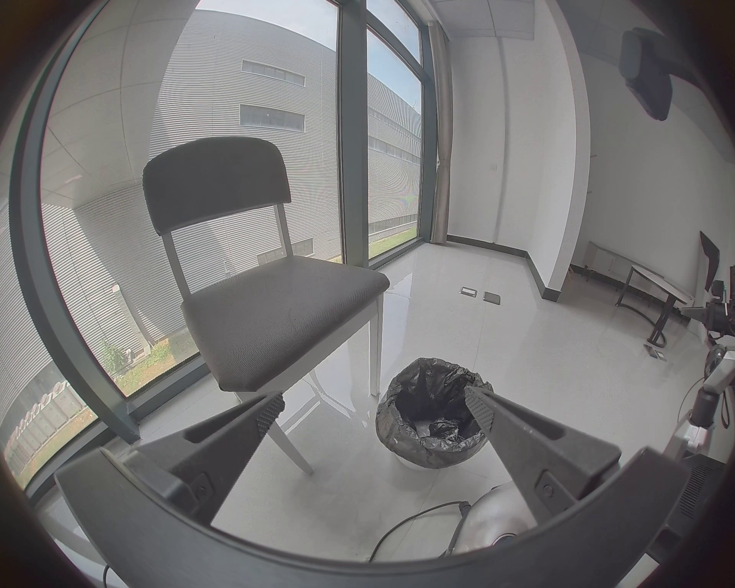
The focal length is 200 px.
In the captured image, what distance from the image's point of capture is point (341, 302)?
345 mm

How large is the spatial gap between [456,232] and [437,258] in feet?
2.993

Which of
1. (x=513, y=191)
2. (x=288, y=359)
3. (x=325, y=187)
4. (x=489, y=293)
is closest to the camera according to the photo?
(x=288, y=359)

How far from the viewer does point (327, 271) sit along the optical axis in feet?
1.540

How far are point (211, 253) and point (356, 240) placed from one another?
0.837 metres

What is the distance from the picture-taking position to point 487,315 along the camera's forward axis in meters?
1.058

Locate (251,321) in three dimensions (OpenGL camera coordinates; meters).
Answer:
(-0.185, -0.042, -0.288)

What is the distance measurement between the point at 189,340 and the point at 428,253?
2.105 m

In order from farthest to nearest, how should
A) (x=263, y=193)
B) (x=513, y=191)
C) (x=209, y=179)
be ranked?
(x=513, y=191)
(x=263, y=193)
(x=209, y=179)

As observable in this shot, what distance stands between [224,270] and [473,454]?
40.34 inches

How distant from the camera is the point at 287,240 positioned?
608 millimetres

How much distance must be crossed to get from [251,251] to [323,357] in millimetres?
724

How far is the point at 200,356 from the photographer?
672 millimetres

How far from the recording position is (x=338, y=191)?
3.830 ft

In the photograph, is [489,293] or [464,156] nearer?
[489,293]

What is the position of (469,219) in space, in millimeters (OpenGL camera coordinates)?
(1345, 1001, -2341)

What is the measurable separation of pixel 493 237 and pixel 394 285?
71.73 inches

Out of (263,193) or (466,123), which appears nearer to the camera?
(263,193)

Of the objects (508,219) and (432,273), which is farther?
(508,219)

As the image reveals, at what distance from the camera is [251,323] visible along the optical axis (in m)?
0.284

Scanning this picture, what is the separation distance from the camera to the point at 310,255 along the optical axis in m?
1.138

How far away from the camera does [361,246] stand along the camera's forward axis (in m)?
1.256

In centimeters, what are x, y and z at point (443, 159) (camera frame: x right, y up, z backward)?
(89.0, 159.4, -195.4)
